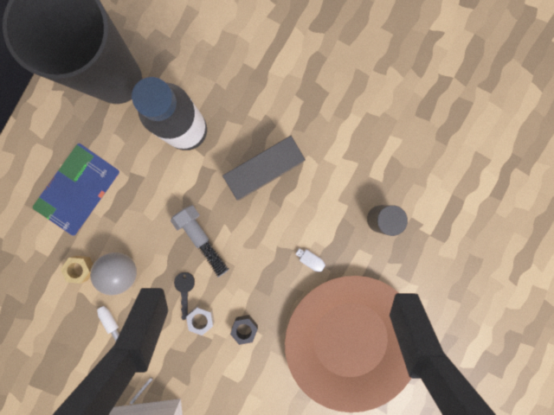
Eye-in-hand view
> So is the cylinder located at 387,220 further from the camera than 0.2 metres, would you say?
yes
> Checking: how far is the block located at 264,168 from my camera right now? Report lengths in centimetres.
roughly 34.0 centimetres
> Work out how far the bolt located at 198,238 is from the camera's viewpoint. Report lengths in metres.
roughly 0.352 metres
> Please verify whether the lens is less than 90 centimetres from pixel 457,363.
yes
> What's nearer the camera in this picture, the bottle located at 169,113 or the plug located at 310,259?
the bottle
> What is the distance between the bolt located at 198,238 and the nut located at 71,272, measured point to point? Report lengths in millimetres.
roughly 141 millimetres
